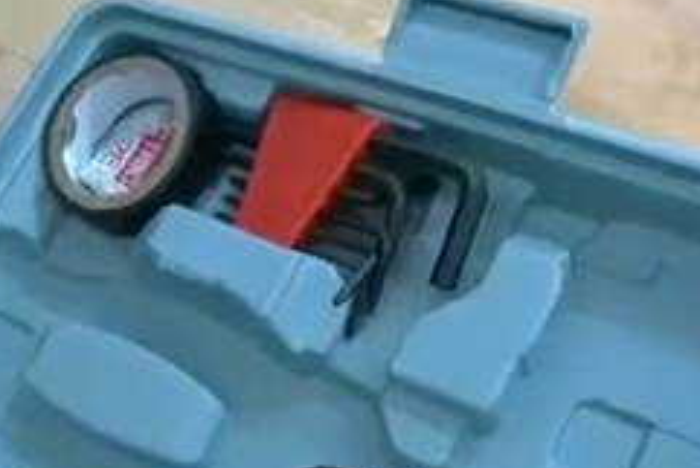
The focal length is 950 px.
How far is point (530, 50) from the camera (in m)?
0.193
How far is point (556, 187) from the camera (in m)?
0.197
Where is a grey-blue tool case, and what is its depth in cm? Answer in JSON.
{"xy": [669, 379], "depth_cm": 18.4}
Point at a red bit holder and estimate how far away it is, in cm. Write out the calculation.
Pixel: (320, 132)
Edge pixels: (278, 243), (331, 102)
Apparent span = √((331 - 278)² + (243 - 102)²) = 151 px
Real span ≈ 3.4 cm
Depth = focal length × real span / apparent span = 950 × 3.4 / 151 = 21.4 cm
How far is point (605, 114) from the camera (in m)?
0.214
